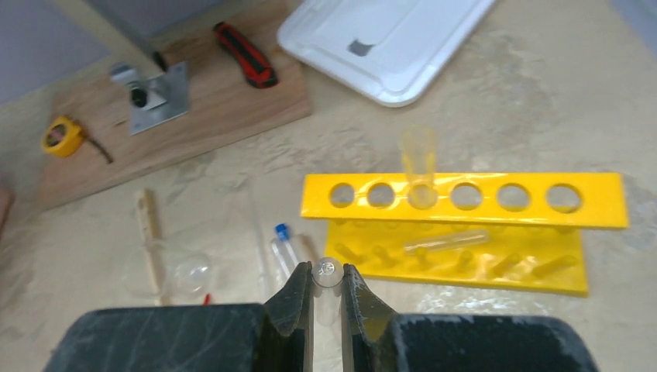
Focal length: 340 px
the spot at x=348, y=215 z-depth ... 26.8 centimeters
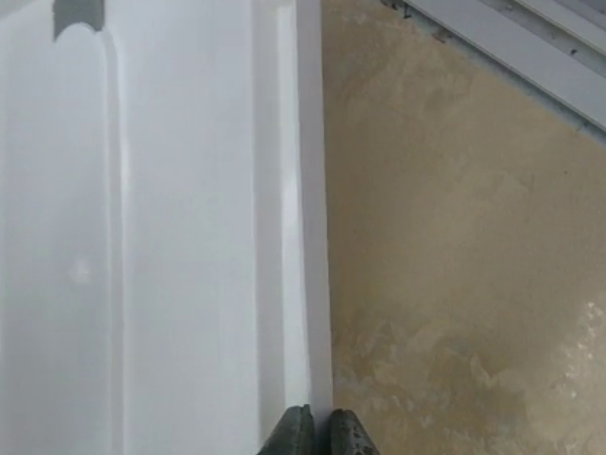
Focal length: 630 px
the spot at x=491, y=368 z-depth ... 27.3 centimeters
